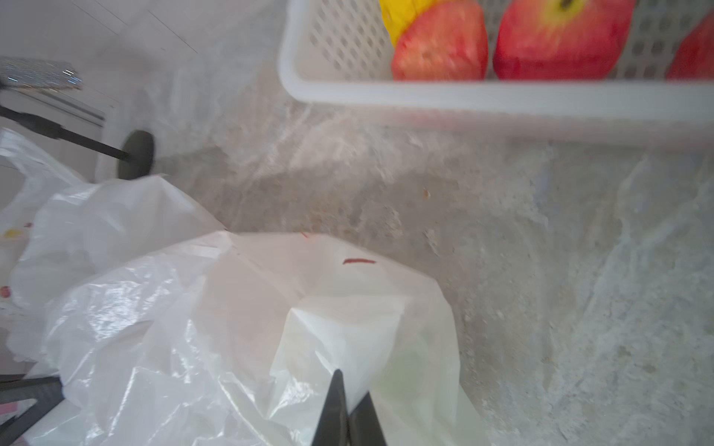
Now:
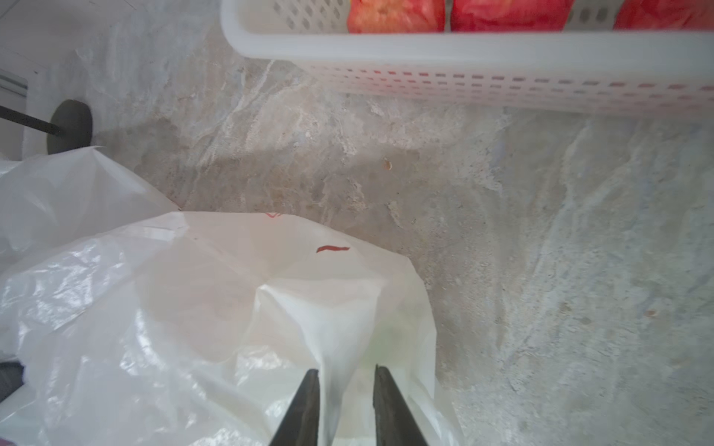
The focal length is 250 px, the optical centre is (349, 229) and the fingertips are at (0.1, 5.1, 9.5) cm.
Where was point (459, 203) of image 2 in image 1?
[500, 235]
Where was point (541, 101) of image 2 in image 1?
[591, 136]
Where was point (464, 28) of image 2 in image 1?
[509, 72]
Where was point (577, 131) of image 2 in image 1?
[633, 165]
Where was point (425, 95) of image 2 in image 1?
[465, 128]
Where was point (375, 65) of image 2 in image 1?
[416, 108]
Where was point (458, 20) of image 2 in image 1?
[502, 60]
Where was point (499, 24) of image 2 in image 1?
[546, 65]
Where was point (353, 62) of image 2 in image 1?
[395, 106]
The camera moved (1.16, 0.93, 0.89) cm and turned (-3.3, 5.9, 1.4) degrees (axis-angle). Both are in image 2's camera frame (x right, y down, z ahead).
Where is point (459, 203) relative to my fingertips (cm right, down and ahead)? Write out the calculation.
Match in image 1: (500, 235)
Lens distortion: small, but non-square pixels can throw off triangulation
Estimated depth: about 20.8 cm
Right of the camera: about 9.1 cm
Down from the camera: about -2.0 cm
Offset = (right, down, depth) - fingertips = (9.1, -2.0, 20.8) - (0.1, 5.1, 9.5) = (9.0, -7.1, 11.3) cm
If I closed now, would that point be between the fingertips? no
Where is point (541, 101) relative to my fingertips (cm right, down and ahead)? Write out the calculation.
Match in image 1: (591, 136)
Lens distortion: small, but non-square pixels can throw off triangulation
Estimated depth: about 17.3 cm
Right of the camera: about 13.3 cm
Down from the camera: about -8.3 cm
Offset = (right, down, depth) - fingertips = (13.3, -8.3, 17.3) - (0.1, 5.1, 9.5) = (13.2, -13.4, 7.8) cm
If I closed now, would that point be between the fingertips? no
